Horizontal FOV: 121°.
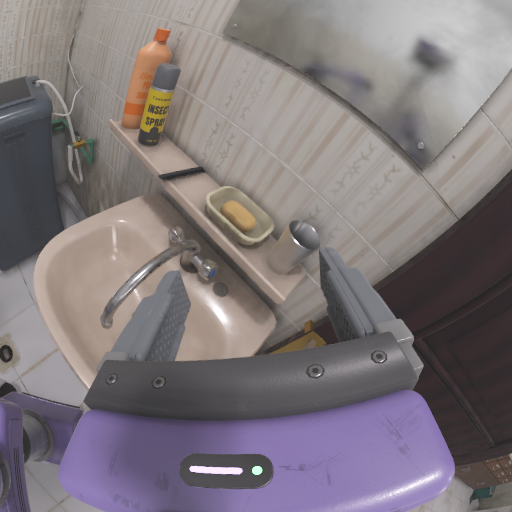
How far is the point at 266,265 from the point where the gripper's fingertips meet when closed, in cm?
33.5

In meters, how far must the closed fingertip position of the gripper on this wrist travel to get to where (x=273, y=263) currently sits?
0.32

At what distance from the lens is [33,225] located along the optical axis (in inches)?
35.42

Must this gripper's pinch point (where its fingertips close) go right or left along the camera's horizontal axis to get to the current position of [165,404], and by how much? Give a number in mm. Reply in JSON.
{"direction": "left", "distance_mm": 20}

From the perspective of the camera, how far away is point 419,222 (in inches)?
13.84

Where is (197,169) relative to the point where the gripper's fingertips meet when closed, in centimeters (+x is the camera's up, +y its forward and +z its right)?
(22.7, 40.5, -14.1)

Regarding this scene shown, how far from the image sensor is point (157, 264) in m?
0.40

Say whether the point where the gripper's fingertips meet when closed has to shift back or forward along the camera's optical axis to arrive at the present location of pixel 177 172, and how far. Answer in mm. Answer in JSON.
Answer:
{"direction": "forward", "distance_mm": 357}

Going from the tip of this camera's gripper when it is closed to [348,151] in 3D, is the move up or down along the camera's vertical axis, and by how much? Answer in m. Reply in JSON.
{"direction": "up", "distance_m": 0.196}

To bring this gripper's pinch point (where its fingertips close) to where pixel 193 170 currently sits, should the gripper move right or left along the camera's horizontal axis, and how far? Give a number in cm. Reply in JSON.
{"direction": "left", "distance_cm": 14.8}

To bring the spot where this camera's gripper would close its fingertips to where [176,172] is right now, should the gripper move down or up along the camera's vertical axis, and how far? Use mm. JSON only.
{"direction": "up", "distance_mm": 205}

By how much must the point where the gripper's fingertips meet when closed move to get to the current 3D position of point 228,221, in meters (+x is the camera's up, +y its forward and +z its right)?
(0.081, 0.310, -0.050)

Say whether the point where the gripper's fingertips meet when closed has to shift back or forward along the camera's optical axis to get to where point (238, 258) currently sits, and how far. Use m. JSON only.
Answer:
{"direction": "forward", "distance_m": 0.309}

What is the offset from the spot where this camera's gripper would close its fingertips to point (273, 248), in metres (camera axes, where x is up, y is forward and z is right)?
(0.029, 0.323, 0.038)

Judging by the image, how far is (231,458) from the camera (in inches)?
1.43

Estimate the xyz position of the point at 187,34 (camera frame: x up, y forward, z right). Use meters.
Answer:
(0.548, 0.403, -0.169)

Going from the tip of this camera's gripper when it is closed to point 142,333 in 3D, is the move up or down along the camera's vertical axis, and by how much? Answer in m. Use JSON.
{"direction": "down", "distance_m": 0.020}

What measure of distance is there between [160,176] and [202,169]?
12.9 cm
